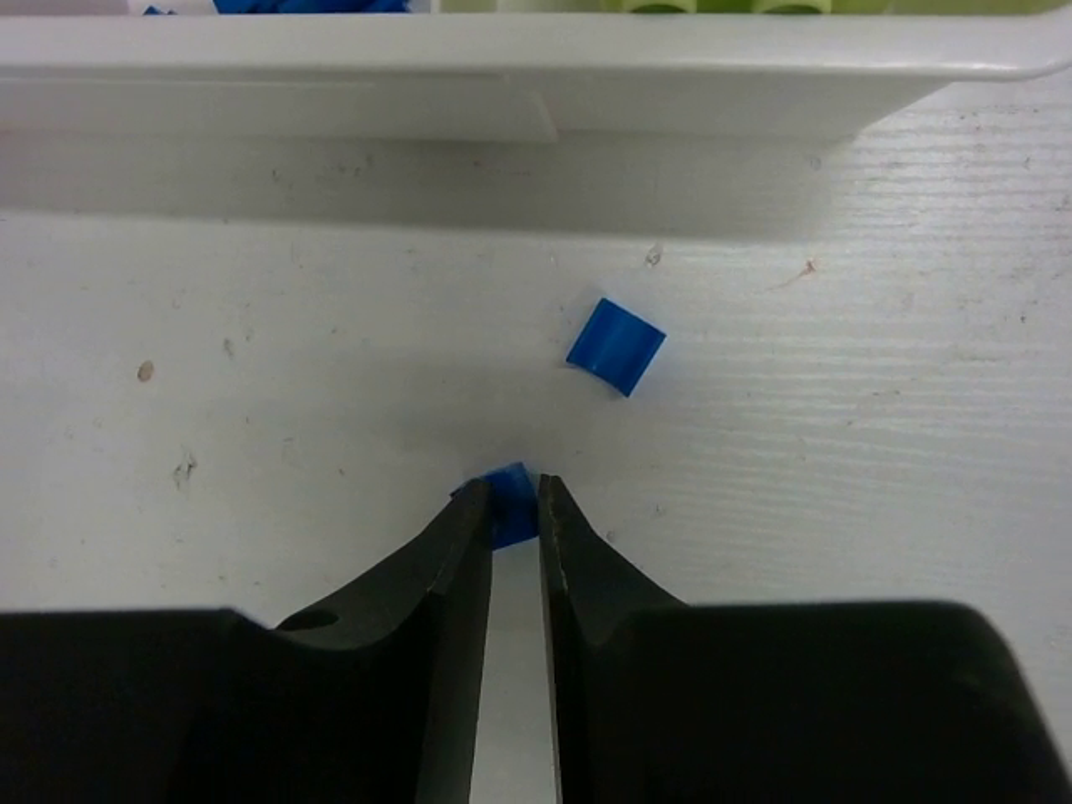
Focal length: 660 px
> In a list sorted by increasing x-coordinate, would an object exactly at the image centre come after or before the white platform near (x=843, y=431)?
Before.
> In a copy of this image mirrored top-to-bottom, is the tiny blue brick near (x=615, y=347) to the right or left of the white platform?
Left.
